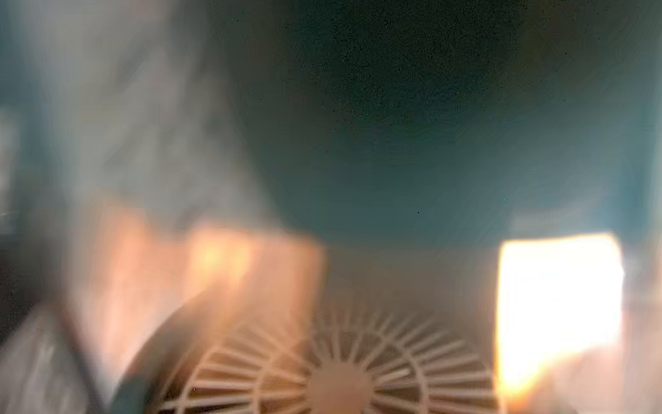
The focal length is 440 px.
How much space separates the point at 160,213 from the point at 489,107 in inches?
2.97

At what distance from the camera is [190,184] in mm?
98

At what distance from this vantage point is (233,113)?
9.0 centimetres

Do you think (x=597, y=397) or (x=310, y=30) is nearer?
(x=310, y=30)

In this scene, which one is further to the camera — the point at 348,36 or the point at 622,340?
the point at 622,340

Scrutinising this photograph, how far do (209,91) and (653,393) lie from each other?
0.466ft

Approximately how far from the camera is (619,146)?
3.69 inches

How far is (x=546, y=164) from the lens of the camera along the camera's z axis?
9.5 cm

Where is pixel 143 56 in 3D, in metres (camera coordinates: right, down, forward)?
(-0.038, -0.029, 0.086)

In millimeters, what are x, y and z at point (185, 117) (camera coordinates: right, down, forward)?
(-30, -18, 91)

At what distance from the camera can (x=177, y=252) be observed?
0.104 metres

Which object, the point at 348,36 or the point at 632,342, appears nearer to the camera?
the point at 348,36

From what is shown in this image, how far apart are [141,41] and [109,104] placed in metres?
0.015

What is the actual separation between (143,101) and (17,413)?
0.059m

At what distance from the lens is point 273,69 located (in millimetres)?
85

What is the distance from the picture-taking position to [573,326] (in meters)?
0.116

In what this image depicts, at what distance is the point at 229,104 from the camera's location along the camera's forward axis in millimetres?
89

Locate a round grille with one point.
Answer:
(336, 398)
